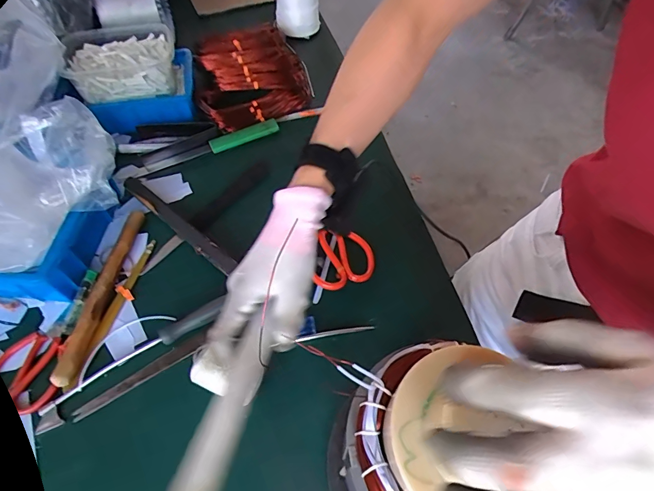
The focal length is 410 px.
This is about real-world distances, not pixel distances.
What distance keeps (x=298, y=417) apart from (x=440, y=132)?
146.1 centimetres

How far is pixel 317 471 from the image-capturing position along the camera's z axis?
1.428ft

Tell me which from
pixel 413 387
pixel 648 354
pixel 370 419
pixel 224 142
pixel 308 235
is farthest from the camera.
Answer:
pixel 224 142

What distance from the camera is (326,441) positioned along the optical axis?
0.44m

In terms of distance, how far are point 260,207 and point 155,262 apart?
0.17 m

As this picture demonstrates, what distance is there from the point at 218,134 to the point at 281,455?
0.49 metres

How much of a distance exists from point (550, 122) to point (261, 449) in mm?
1758

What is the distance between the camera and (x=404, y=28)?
13.67 inches

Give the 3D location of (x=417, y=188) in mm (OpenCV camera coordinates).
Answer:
(350, -221, 1573)

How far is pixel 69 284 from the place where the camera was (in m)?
0.51

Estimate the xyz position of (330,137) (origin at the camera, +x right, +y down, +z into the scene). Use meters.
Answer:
(0.003, -0.093, 0.352)

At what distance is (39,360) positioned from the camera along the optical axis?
0.48m

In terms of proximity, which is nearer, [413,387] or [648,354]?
[648,354]

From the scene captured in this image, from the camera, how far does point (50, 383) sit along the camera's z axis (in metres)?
0.46

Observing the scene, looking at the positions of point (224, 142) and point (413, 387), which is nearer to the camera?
point (413, 387)

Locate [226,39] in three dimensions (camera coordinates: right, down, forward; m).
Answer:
(-0.193, -0.396, 0.780)

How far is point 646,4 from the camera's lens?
0.18 metres

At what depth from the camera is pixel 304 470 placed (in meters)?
0.43

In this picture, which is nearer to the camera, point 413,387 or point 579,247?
point 413,387

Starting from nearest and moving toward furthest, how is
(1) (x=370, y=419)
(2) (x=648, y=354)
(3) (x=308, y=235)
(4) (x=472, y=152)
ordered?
(2) (x=648, y=354) → (1) (x=370, y=419) → (3) (x=308, y=235) → (4) (x=472, y=152)

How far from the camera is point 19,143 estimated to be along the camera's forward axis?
51.4cm

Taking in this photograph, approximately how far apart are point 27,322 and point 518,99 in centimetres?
187.3

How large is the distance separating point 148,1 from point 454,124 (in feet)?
4.37
